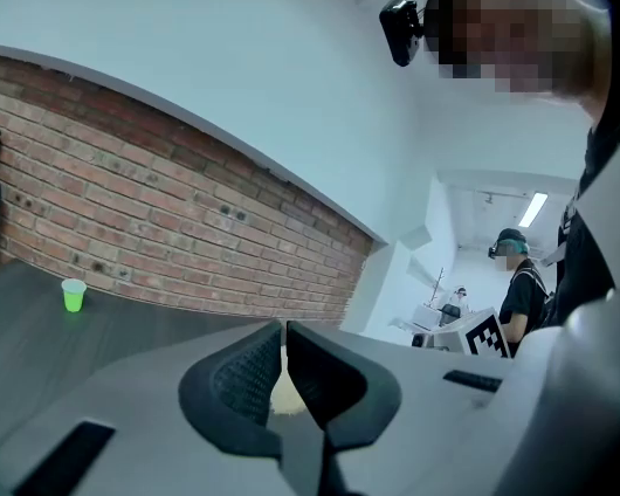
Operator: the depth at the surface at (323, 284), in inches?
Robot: approximately 48.1 inches
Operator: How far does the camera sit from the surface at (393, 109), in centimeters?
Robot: approximately 117.6 centimeters
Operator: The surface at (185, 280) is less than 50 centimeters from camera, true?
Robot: no
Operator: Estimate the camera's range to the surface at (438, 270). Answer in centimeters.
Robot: approximately 311.0 centimeters
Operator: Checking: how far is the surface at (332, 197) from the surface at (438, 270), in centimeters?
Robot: approximately 332.1 centimeters
